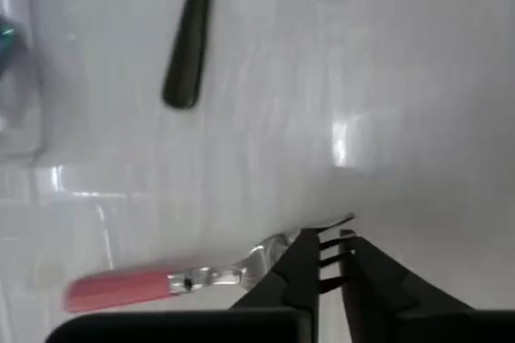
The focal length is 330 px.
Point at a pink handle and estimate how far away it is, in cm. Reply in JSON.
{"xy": [113, 289], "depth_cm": 18.8}
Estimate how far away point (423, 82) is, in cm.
12.9
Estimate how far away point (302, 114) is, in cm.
14.8
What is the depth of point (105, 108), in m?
0.191
